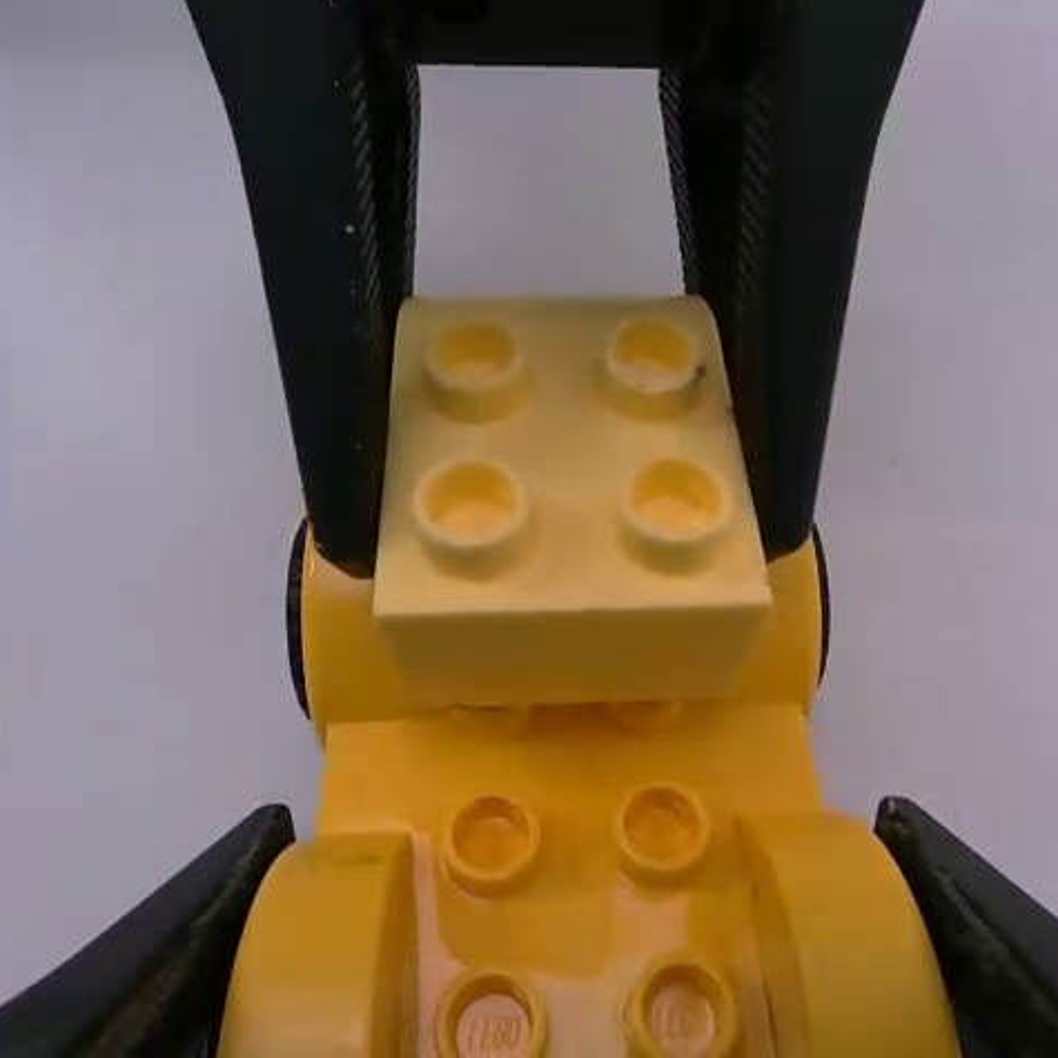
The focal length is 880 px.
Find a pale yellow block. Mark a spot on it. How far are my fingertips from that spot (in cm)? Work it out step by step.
Where the fingertips would meet: pixel (590, 853), depth ≈ 9.5 cm
Pale yellow block: pixel (571, 640), depth ≈ 7.4 cm
Ahead = object depth − fingertip depth = 7.4 − 9.5 = -2.1 cm
Right of the fingertips ≈ -0.2 cm
Down from the fingertips ≈ -2.6 cm
Distance = √(ahead² + right² + down²) = √((-2.1)² + (-0.2)² + (-2.6)²) = 3.3 cm
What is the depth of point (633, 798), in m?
0.084
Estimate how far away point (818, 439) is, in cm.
7.6
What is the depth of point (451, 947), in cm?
7.8
